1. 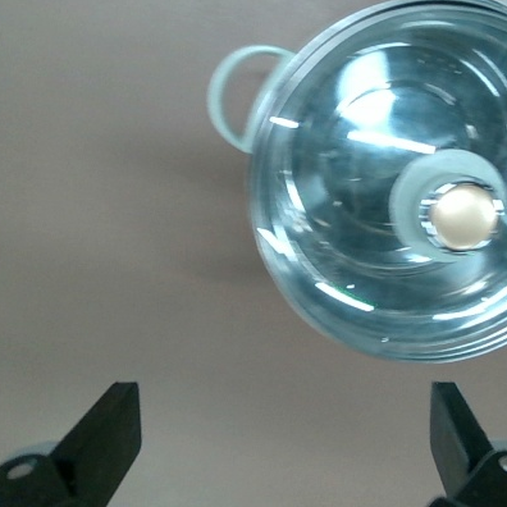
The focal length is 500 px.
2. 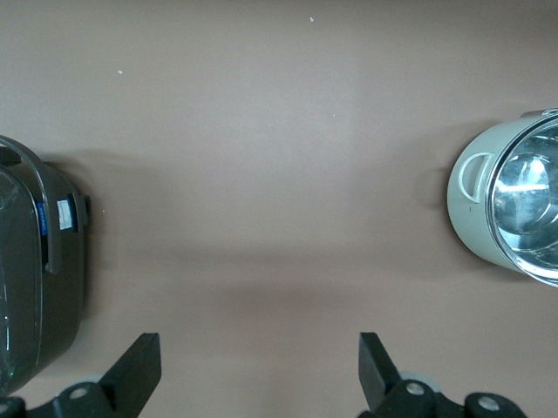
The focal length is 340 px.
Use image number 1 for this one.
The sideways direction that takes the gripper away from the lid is left.
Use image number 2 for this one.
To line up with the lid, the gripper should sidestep left.
